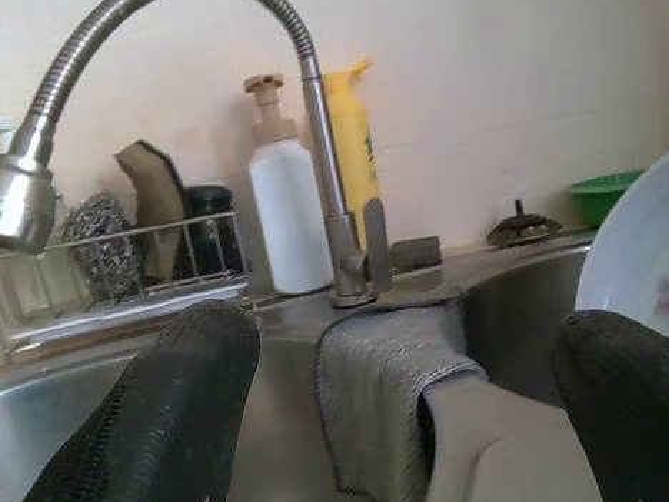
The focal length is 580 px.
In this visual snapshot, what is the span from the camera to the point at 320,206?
0.510m

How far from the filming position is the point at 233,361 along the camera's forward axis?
8.9 centimetres

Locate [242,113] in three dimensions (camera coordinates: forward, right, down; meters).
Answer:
(0.559, -0.086, -0.129)

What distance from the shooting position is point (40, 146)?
30.1cm

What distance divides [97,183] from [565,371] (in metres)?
0.509

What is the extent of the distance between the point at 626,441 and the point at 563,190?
631mm

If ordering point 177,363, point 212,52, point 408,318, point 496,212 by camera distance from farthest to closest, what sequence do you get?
point 496,212 > point 212,52 > point 408,318 > point 177,363

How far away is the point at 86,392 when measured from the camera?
451 millimetres

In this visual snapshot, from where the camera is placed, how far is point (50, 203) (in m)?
0.299

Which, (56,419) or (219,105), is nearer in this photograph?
(56,419)

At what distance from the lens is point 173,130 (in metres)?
0.548

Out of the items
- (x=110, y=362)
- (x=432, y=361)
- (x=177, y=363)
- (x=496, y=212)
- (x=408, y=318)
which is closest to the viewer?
(x=177, y=363)

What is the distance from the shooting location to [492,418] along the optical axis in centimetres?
24.8

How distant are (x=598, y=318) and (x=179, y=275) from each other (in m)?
0.443

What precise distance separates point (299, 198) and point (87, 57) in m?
0.213

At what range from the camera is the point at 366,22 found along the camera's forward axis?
1.891ft

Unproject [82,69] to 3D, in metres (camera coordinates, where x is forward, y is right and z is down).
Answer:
(0.332, -0.139, -0.100)

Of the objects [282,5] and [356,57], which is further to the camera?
[356,57]

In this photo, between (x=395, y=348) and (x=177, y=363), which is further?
(x=395, y=348)

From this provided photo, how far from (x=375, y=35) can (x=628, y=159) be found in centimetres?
34.2

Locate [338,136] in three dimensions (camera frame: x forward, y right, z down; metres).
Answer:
(0.532, 0.003, -0.103)

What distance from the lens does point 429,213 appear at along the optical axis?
615mm
